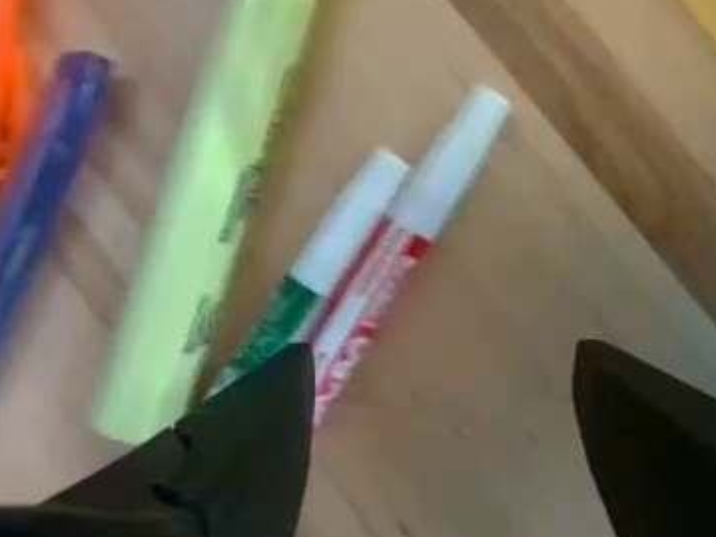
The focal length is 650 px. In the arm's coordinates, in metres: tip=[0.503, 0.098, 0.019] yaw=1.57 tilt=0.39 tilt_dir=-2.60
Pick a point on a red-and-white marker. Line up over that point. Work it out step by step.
Red-and-white marker: at (403, 260)
Spot straight below the gripper: (454, 350)
Error right in the image ≈ -0.009 m
Error up in the image ≈ 0.018 m
Image right, in the arm's axes = (cos(yaw), sin(yaw)) = (cos(1.57), sin(1.57)) = (0.001, 1.000)
Image up, in the arm's axes = (-sin(yaw), cos(yaw)) = (-1.000, 0.001)
Move = error right * image right + error up * image up = -0.009 * (0.001, 1.000) + 0.018 * (-1.000, 0.001) = (-0.018, -0.009) m
New position = tip + move = (0.503, 0.098) + (-0.018, -0.009) = (0.485, 0.089) m
Length of the move = sqrt((-0.018)^2 + (-0.009)^2) = 0.02012 m
Already lined up (within 0.02 m)? 0.02012 >= 0.02, so no
